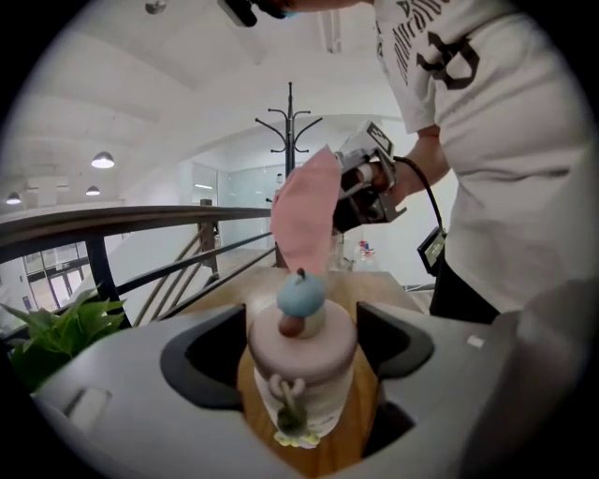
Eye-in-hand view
(1) What's the depth to the point at 271,171 in meters? No need to be exact.
Solution: 3.6 metres
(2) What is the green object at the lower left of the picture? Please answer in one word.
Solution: Plant
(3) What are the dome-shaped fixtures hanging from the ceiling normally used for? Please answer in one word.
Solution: Lighting
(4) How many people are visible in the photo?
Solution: One person
(5) Looking at this photo, is the point @ 302,347 farther from the camera than the point at 249,210? Yes or no?
Solution: No
